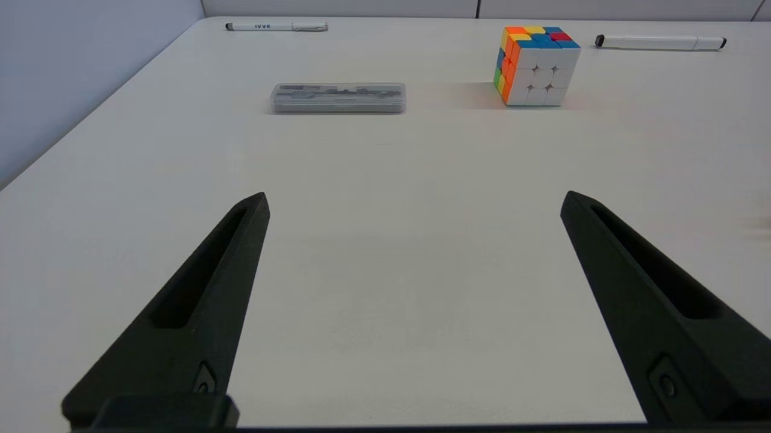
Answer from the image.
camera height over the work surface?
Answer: 17 centimeters.
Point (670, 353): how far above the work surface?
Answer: 11 centimeters.
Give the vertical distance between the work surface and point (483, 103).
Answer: 0 centimeters.
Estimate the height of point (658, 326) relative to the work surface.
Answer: 11 centimeters.
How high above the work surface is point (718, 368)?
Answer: 11 centimeters.
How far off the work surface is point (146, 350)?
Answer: 11 centimeters.
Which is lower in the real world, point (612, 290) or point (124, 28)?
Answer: Point (124, 28).
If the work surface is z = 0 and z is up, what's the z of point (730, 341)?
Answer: 11 centimeters.
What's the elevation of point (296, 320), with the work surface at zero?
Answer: 0 centimeters.
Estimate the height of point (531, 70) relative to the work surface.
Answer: 4 centimeters.
